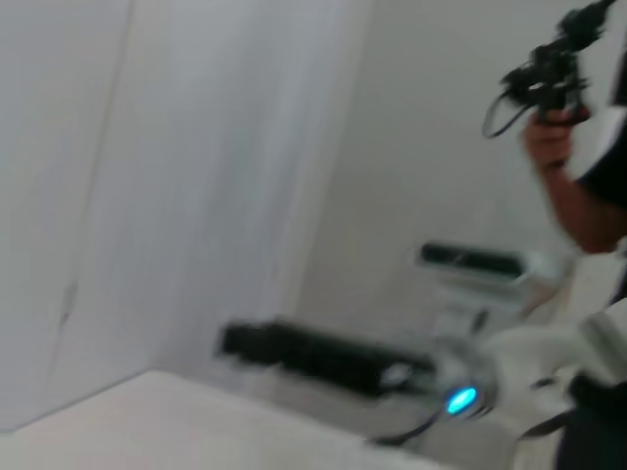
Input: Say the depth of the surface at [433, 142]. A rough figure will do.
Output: Approx. 5 ft
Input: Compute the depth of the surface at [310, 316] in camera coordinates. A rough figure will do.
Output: Approx. 6 ft
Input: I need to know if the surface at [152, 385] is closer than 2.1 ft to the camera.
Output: No
